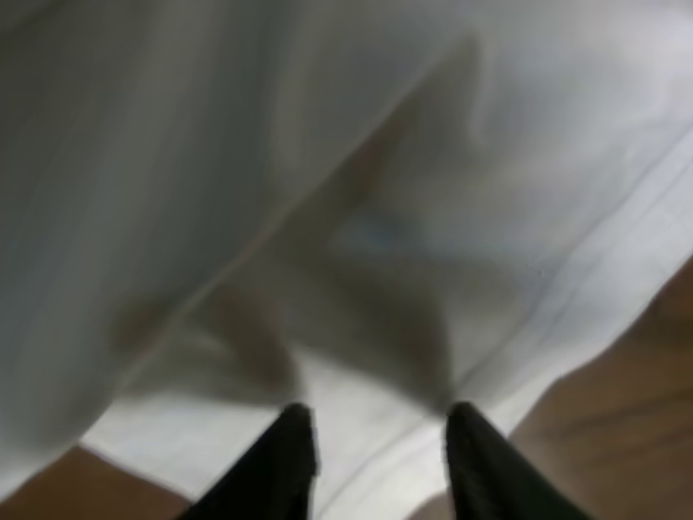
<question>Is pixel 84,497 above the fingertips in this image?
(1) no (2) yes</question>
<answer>1</answer>
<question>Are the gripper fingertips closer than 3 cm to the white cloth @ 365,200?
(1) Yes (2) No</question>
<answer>2</answer>
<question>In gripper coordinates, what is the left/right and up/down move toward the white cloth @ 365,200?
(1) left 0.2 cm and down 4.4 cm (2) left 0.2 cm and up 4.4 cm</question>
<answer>2</answer>
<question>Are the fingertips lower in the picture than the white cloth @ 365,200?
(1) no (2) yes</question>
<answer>2</answer>
